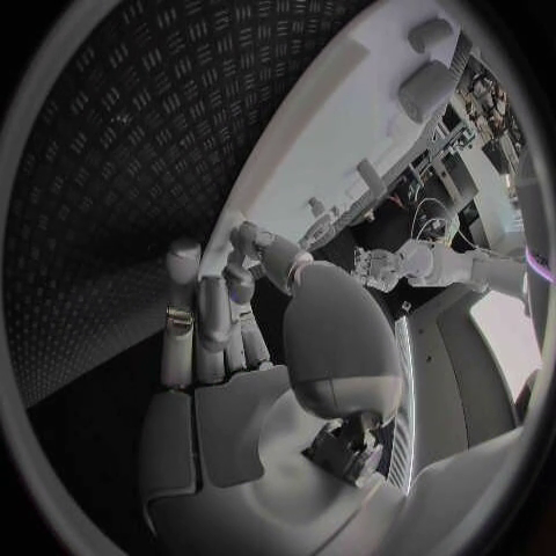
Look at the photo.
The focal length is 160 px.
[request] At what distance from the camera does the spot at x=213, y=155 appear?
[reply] 7.0 cm
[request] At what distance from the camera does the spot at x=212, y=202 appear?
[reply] 9.6 cm
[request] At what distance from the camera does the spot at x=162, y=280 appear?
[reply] 12.0 cm
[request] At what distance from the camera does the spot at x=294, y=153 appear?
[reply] 7.5 cm
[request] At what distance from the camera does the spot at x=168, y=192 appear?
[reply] 6.8 cm
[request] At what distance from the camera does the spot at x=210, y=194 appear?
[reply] 8.9 cm
